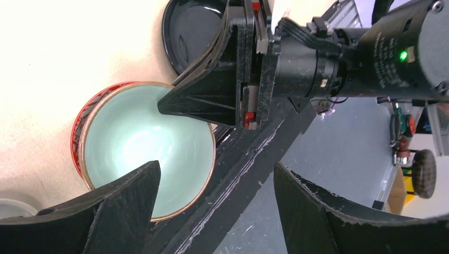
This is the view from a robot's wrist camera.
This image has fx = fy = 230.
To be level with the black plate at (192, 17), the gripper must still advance 242 mm.
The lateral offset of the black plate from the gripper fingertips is 41 mm to the left.
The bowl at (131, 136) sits 215 mm from the camera.
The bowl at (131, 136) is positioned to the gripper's left.
